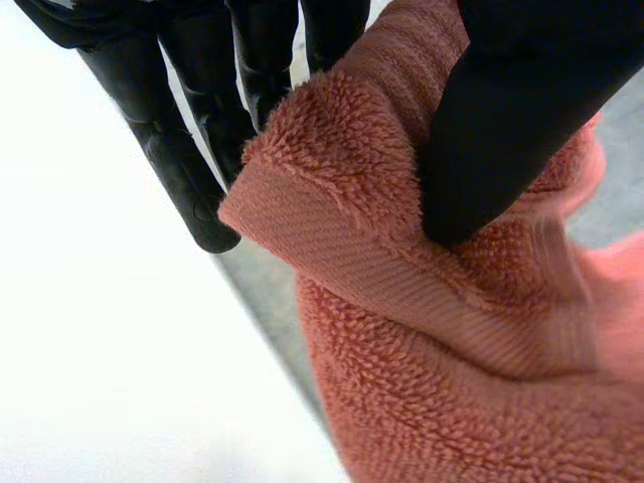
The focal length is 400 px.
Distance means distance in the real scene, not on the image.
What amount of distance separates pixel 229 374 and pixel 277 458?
11.1 cm

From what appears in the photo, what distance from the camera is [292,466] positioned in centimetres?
46.3

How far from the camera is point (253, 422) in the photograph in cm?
46.3

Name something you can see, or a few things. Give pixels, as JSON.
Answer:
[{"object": "orange towel", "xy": [454, 401]}]

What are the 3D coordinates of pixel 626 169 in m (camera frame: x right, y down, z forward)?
(0.366, -0.091, 0.473)

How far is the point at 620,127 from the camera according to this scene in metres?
0.478

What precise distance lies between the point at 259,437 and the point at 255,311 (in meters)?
0.163

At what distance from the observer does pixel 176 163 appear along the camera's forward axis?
0.117 meters

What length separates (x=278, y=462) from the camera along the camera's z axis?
0.456m

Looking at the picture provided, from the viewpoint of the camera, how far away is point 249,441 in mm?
450

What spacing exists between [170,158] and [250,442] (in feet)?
1.376

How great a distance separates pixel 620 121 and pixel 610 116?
13 mm

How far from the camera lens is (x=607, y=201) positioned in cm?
47.4

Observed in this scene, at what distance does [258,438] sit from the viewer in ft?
1.497

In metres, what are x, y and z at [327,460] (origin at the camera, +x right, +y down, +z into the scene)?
(0.006, 0.271, 0.494)
